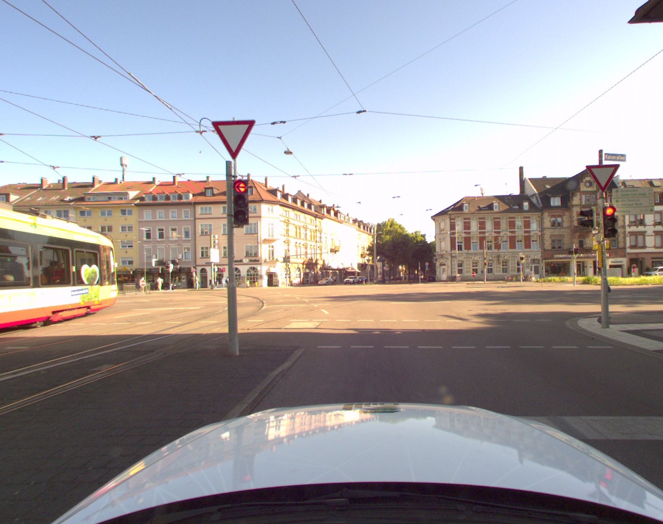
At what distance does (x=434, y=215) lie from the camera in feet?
191

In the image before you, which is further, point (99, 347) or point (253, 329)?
point (253, 329)

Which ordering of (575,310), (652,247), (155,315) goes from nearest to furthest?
(575,310)
(155,315)
(652,247)

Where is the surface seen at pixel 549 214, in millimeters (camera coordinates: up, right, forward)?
(7717, 36246, 53949)

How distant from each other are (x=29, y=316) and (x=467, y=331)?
12.0 meters

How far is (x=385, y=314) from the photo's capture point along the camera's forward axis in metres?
12.1

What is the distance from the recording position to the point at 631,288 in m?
21.9

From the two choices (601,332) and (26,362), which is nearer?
(26,362)

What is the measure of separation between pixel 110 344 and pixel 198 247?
2209 inches

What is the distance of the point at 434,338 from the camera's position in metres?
7.57

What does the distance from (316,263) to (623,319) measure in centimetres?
6631

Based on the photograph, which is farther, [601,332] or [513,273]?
[513,273]

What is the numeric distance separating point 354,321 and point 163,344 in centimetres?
495

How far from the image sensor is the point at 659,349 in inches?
231

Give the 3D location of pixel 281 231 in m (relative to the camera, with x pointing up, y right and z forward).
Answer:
(5.17, -8.34, 62.01)

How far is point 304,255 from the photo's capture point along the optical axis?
70147mm

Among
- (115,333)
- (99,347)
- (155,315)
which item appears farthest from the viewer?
(155,315)

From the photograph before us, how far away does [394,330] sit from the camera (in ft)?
28.9

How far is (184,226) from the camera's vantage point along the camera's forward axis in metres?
61.4

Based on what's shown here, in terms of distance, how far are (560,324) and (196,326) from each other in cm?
1039

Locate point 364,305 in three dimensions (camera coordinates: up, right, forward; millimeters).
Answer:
(-1932, 1554, 15401)

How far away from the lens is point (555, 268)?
63031mm

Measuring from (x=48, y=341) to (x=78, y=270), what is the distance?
5.00 metres
